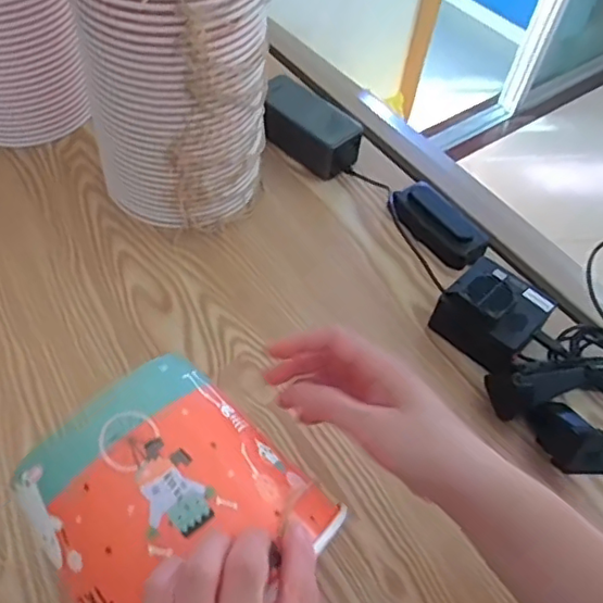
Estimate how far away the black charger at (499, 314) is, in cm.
55.1
